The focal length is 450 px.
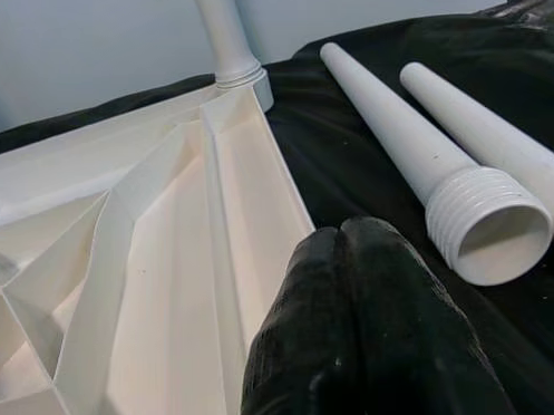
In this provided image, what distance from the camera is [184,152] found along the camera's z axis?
347 millimetres

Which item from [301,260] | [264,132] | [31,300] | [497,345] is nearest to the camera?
[301,260]

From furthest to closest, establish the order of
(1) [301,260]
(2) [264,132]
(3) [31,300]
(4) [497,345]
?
1. (2) [264,132]
2. (3) [31,300]
3. (4) [497,345]
4. (1) [301,260]

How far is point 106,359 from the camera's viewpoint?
193mm

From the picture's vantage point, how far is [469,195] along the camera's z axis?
7.06 inches

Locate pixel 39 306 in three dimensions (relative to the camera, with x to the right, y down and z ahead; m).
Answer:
(-0.114, 0.048, 0.228)

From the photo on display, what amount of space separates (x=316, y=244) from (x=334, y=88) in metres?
0.38

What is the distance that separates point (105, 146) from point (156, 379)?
9.52 inches

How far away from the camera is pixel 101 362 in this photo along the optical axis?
0.626ft

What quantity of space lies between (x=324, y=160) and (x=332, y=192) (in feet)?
0.16

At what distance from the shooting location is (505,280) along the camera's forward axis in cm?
18.4

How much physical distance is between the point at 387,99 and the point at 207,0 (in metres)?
0.19

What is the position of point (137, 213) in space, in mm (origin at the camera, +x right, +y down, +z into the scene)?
(-87, 4, 290)

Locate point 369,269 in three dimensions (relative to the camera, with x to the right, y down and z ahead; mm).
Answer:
(14, 10, 69)

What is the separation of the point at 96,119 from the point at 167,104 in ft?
0.58

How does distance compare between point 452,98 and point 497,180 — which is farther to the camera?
point 452,98

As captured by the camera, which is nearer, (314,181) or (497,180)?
(497,180)

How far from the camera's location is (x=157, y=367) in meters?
0.18

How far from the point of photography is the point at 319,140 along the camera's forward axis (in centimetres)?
34.9

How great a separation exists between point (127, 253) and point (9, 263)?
7.6 cm

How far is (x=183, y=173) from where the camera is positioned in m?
0.33

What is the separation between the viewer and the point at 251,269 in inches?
8.24

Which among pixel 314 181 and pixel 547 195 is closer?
pixel 547 195
